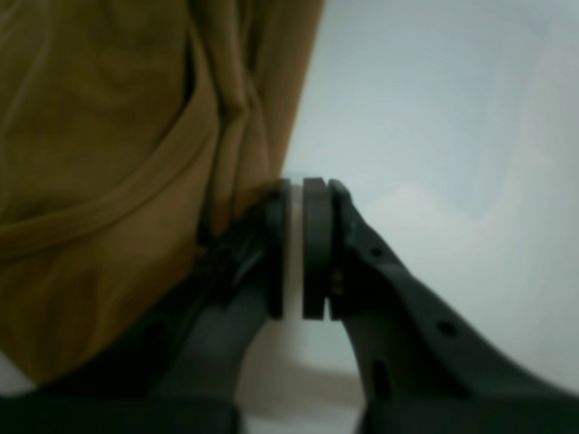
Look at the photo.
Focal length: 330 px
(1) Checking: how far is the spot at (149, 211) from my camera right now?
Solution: 12.1 centimeters or so.
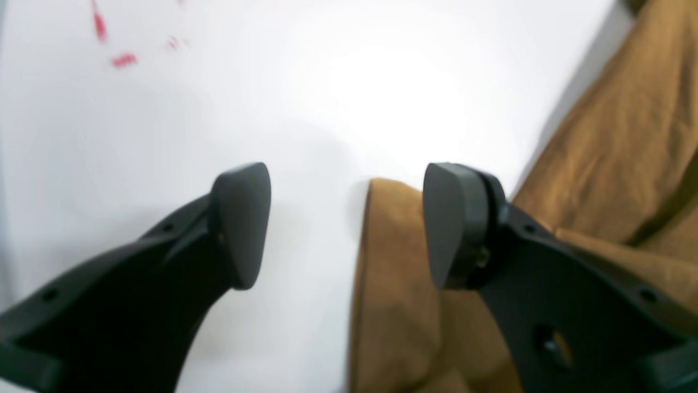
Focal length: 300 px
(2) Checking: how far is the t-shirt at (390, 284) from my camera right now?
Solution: 18.5 centimeters or so.
